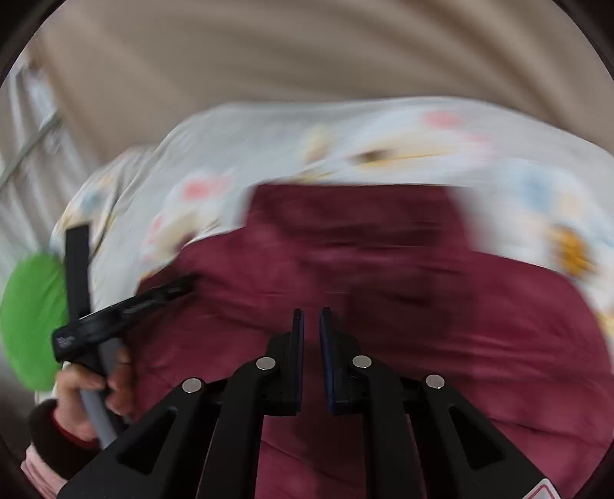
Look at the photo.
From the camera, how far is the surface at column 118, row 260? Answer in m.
~0.340 m
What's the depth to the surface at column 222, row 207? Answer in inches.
~10.8 in
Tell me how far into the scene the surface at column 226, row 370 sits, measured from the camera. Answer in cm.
~15.5 cm
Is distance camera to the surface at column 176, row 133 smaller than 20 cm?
nope
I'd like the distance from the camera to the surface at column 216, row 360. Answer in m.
~0.163 m
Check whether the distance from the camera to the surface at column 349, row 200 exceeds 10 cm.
yep
